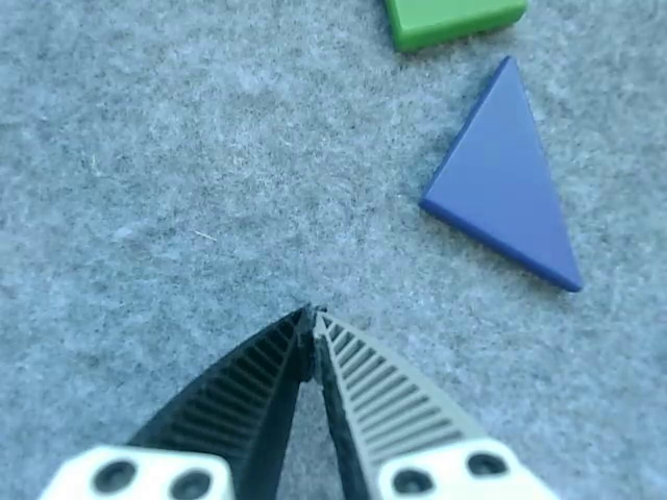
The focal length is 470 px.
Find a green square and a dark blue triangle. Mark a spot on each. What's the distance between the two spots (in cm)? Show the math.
Green square: at (452, 19), depth: about 12.5 cm
Dark blue triangle: at (508, 186), depth: about 12.1 cm
Offset across the image: about 4.7 cm
Depth offset = 12.5 - 12.1 = 0.4 cm
Distance = sqrt(offset across the image^2 + depth offset^2) = sqrt(4.7^2 + 0.4^2) = 4.7 cm
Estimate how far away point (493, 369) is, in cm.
12.7
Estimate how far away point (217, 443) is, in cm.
8.3
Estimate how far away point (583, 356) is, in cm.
12.6
